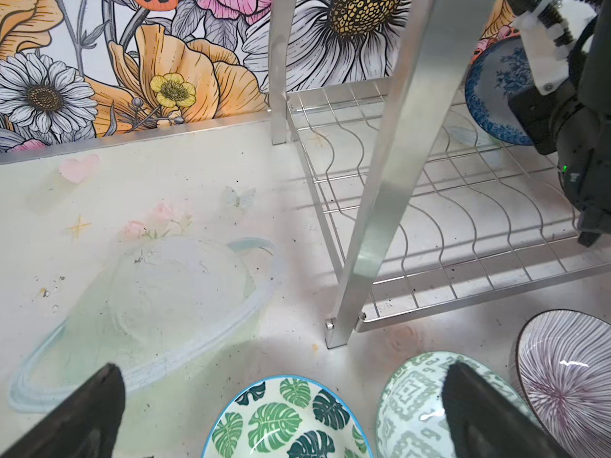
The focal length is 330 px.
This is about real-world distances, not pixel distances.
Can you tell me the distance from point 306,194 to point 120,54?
29.4 cm

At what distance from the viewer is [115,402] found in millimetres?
90

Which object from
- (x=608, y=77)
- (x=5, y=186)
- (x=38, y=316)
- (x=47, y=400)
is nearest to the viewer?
(x=608, y=77)

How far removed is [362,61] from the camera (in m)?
0.496

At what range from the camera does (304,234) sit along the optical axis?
394 millimetres

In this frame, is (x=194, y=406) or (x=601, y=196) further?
(x=194, y=406)

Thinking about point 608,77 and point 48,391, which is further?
point 48,391

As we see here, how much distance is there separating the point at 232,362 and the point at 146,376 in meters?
0.080

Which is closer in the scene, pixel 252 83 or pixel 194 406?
pixel 194 406

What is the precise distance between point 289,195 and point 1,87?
39.5 centimetres

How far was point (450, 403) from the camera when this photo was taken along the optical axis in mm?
103

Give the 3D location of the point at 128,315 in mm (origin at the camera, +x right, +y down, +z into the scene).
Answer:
(-183, 82, 339)

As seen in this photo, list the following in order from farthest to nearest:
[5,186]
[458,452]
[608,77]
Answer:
[5,186], [608,77], [458,452]

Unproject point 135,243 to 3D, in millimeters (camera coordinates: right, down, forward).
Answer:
(-200, 14, 379)

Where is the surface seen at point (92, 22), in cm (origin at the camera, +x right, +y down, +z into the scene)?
(-25.4, -23.0, 35.8)

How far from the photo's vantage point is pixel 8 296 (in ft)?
1.122

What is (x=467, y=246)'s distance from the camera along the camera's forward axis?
39.4 centimetres

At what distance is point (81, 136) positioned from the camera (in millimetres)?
477

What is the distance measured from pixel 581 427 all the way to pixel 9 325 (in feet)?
1.743

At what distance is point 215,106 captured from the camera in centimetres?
49.5

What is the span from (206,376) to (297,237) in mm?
163

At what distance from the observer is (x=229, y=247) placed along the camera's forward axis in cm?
38.1

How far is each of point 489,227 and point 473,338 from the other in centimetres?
13.2
